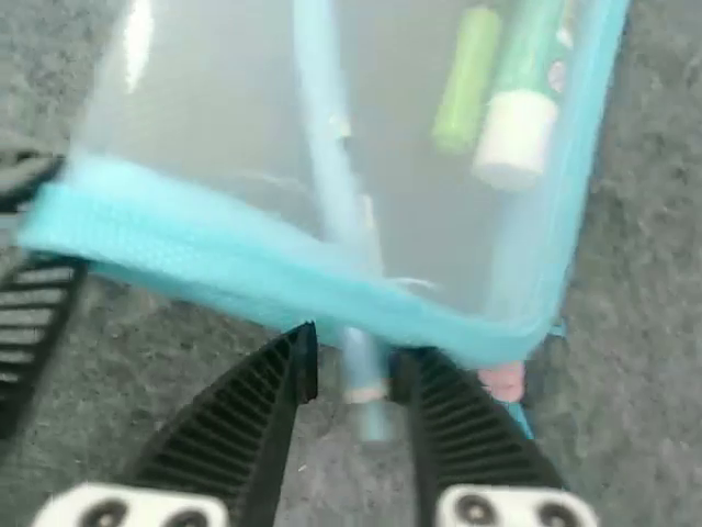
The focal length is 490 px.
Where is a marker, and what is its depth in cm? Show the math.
Pixel: (466, 77)
Edges: (450, 75), (488, 85)
Size in the image = sqrt((488 - 450)^2 + (85 - 75)^2) = 39 px
Real size ≈ 1.4 cm
Depth = focal length * real size / size in the image = 490 * 1.4 / 39 = 17.6 cm
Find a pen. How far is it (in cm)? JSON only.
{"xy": [330, 198], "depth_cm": 16.5}
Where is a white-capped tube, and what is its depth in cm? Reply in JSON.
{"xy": [521, 110], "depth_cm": 17.6}
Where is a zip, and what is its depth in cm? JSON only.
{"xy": [253, 265], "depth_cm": 11.8}
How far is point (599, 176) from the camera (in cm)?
18.5
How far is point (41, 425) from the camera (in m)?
0.173
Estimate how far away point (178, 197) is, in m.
0.119
